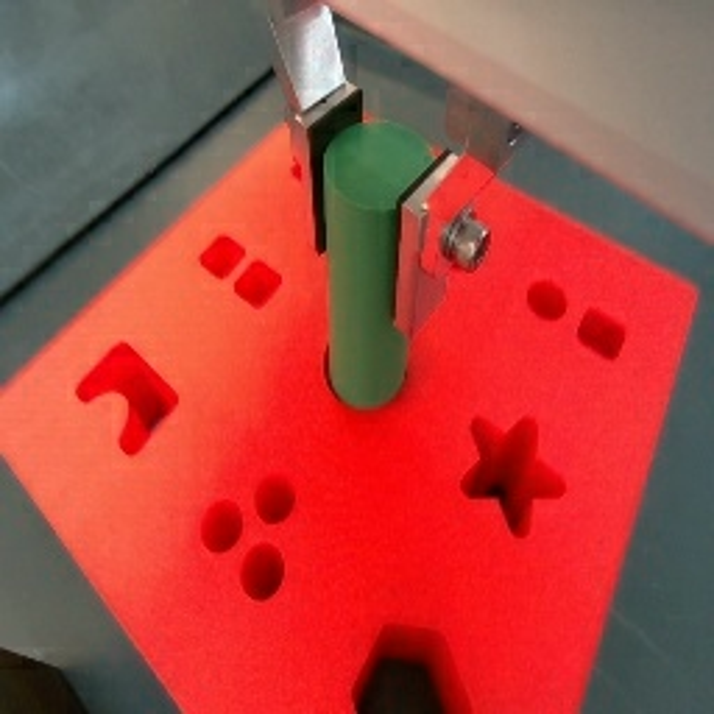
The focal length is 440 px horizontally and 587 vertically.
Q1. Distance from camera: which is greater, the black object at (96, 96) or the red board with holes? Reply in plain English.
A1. Looks like the black object.

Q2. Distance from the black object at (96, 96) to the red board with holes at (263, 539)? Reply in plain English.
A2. Looks like 11 inches.

